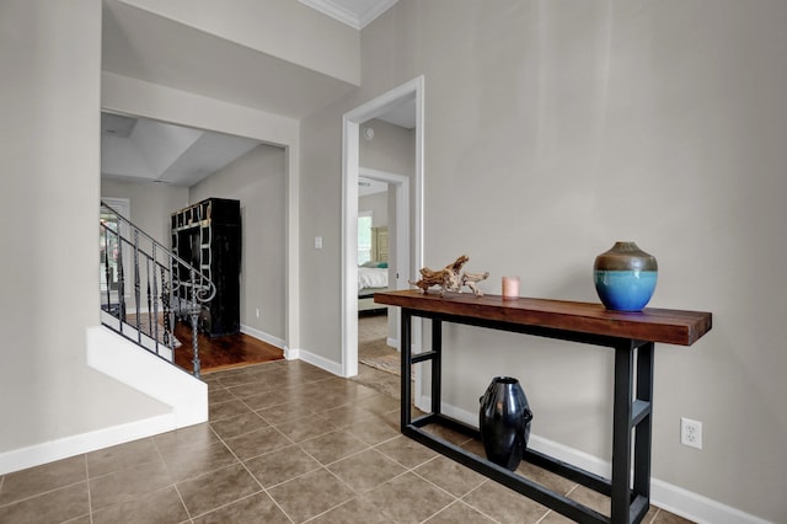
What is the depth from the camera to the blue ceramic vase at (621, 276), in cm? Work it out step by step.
Edges: (626, 241), (626, 312)
Physical span parallel to the image plane ≈ 27.1 cm
Apparent span = 312 - 241 = 71 px
Focal length ≈ 390 px
Distance from the camera = focal length × physical span / apparent span = 390 × 27.1 / 71 = 148.9 cm
